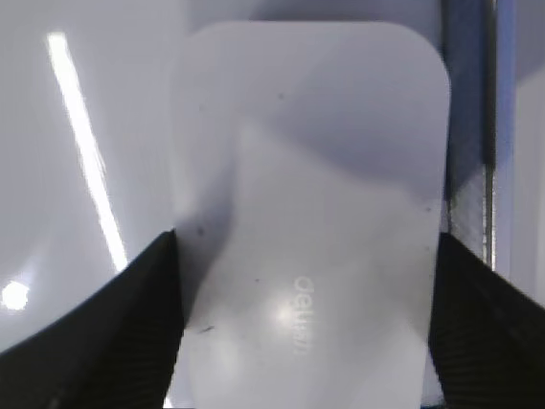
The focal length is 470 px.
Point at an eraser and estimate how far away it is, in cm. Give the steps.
Pixel: (312, 198)
Opposite edges: (175, 215), (440, 215)
Size in pixels = 440 - 175 = 265 px
Real size ~ 6.0 cm
Distance = focal length * real size / size in pixels = 470 * 6.0 / 265 = 10.6 cm
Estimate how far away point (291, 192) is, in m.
0.10
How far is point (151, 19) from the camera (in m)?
0.14
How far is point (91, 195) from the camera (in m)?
0.17
